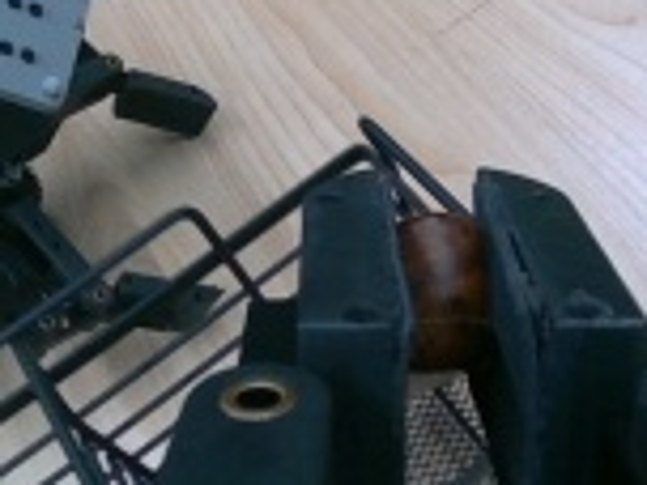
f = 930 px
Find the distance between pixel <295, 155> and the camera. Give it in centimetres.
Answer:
Approximately 39.0 cm.
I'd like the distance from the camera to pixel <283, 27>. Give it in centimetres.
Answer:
Approximately 43.1 cm.
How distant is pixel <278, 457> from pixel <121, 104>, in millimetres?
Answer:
Approximately 338 mm.
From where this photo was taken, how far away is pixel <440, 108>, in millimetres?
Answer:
Approximately 380 mm.
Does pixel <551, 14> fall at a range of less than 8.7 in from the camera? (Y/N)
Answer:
N.
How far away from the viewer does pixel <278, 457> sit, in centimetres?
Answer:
Approximately 6.5 cm.
